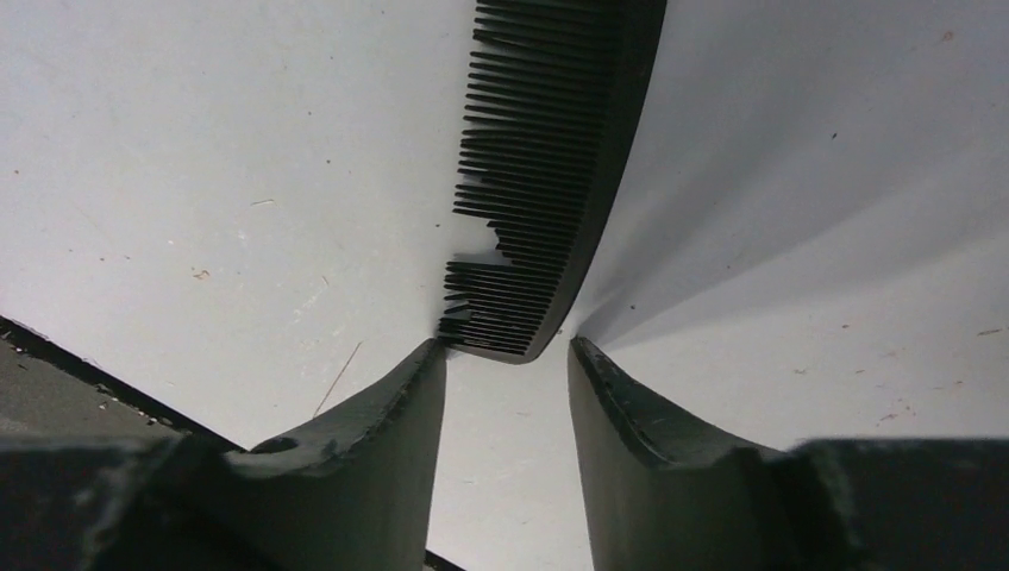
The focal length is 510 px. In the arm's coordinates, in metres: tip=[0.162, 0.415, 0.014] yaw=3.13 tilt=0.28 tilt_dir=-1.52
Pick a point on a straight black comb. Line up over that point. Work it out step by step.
Straight black comb: at (562, 62)
Going straight down, the gripper lands at: (506, 346)
Error right in the picture ≈ 0.011 m
Error up in the picture ≈ 0.079 m
Picture right, in the arm's axes = (cos(yaw), sin(yaw)) = (cos(3.13), sin(3.13)) = (-1.000, 0.012)
Picture up, in the arm's axes = (-sin(yaw), cos(yaw)) = (-0.012, -1.000)
Move = error right × picture right + error up × picture up = 0.011 × (-1.000, 0.012) + 0.079 × (-0.012, -1.000) = (-0.012, -0.079) m
Goal = tip + move = (0.162, 0.415) + (-0.012, -0.079) = (0.150, 0.336) m
Length of the move = √((-0.012)² + (-0.079)²) = 0.080 m
Already lined up (within 0.02 m)? 0.080 ≥ 0.02, so no
